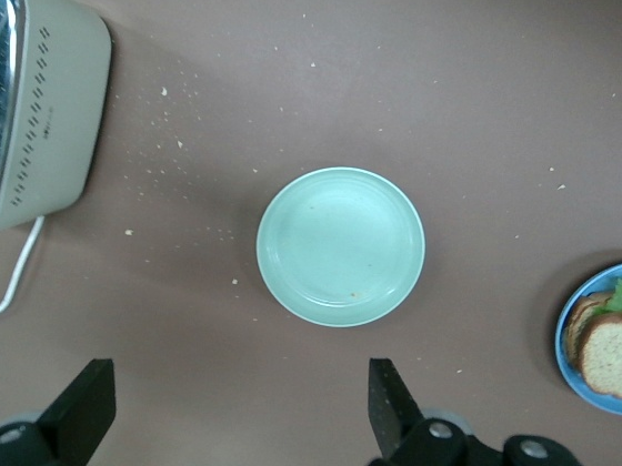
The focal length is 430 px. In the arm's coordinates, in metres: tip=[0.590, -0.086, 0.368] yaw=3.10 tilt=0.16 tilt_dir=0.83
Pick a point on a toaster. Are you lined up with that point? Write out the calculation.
Toaster: at (11, 58)
Where the gripper would land: (292, 193)
Gap right in the image ≈ -0.219 m
Gap up in the image ≈ 0.144 m
Image right, in the arm's axes = (cos(yaw), sin(yaw)) = (cos(3.10), sin(3.10)) = (-0.999, 0.042)
Image up, in the arm's axes = (-sin(yaw), cos(yaw)) = (-0.042, -0.999)
Move = gap right * image right + gap up * image up = -0.219 * (-0.999, 0.042) + 0.144 * (-0.042, -0.999) = (0.213, -0.153) m
Target = tip + move = (0.590, -0.086) + (0.213, -0.153) = (0.803, -0.239) m
Length of the move = sqrt(0.213^2 + (-0.153)^2) = 0.262 m
Lined up (within 0.02 m)? 0.262 >= 0.02, so no
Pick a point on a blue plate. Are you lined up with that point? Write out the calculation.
Blue plate: at (341, 235)
Where the gripper would land: (292, 193)
Gap right in the image ≈ 0.059 m
Gap up in the image ≈ -0.054 m
Image right, in the arm's axes = (cos(yaw), sin(yaw)) = (cos(3.10), sin(3.10)) = (-0.999, 0.042)
Image up, in the arm's axes = (-sin(yaw), cos(yaw)) = (-0.042, -0.999)
Move = gap right * image right + gap up * image up = 0.059 * (-0.999, 0.042) + (-0.054) * (-0.042, -0.999) = (-0.057, 0.056) m
Target = tip + move = (0.590, -0.086) + (-0.057, 0.056) = (0.533, -0.030) m
Length of the move = sqrt((-0.057)^2 + 0.056^2) = 0.080 m
Lined up (within 0.02 m)? 0.080 >= 0.02, so no
